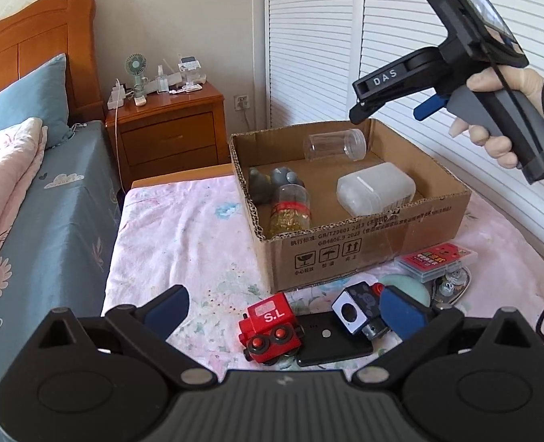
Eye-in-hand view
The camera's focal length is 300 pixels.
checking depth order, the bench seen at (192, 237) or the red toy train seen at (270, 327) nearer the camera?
red toy train
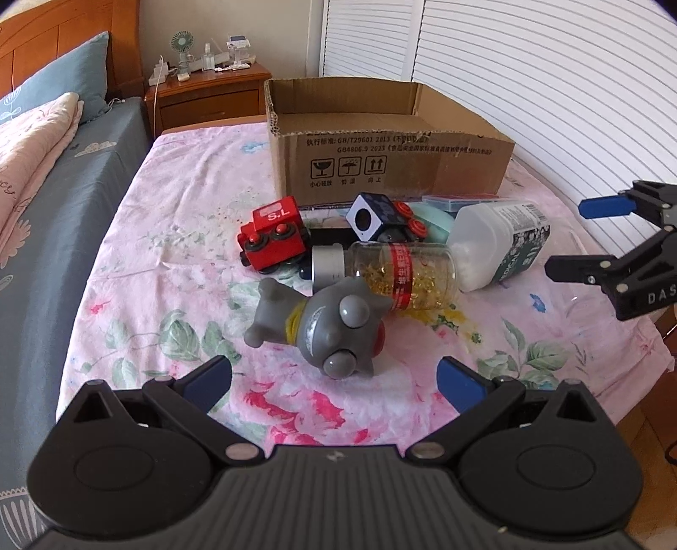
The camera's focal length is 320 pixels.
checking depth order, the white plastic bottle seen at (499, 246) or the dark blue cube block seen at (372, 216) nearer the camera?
white plastic bottle
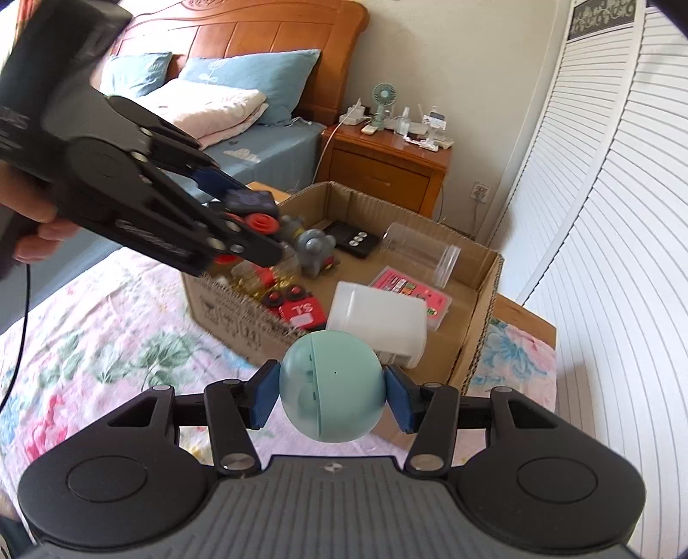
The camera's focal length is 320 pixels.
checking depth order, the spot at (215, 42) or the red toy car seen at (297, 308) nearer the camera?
red toy car seen at (297, 308)
